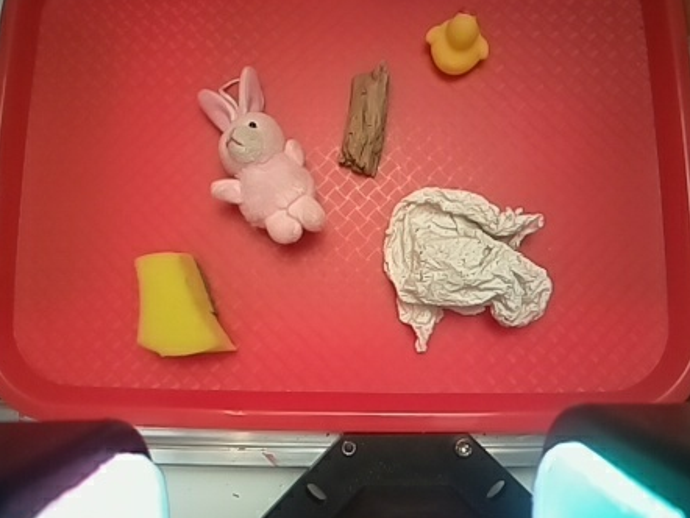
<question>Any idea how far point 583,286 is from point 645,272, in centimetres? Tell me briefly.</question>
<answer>The actual distance between point 583,286 and point 645,272 is close to 3.8 centimeters.</answer>
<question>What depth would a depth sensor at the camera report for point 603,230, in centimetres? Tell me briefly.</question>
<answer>Looking through the camera, point 603,230 is about 29.2 centimeters away.</answer>
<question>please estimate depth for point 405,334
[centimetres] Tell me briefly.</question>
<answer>Seen from the camera, point 405,334 lies at a depth of 28.5 centimeters.</answer>
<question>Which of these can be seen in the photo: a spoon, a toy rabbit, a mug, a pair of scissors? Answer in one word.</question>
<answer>Rabbit</answer>
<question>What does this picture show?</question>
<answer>A red tray seen from above holds a few small items, including a pink toy rabbit, a small yellow duck, a piece of wood, a yellow piece of sponge or foam and a crumpled white paper or tissue.</answer>
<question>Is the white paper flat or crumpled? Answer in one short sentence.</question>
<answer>It is crumpled.</answer>
